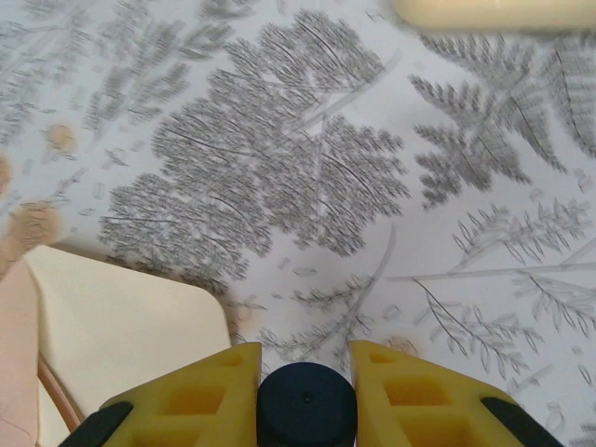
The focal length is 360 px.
i need the depth for point column 575, row 109
Give it in inches. Answer: In camera coordinates, point column 575, row 109 has a depth of 5.4 inches.
i need the depth for point column 28, row 353
Give it in inches. Answer: In camera coordinates, point column 28, row 353 has a depth of 7.0 inches.
i need the depth for point column 462, row 144
Give it in inches. Answer: In camera coordinates, point column 462, row 144 has a depth of 5.7 inches.
i need the depth for point column 26, row 418
Give it in inches. Answer: In camera coordinates, point column 26, row 418 has a depth of 7.0 inches.
i need the depth for point column 54, row 187
Give it in inches. Answer: In camera coordinates, point column 54, row 187 has a depth of 7.2 inches.
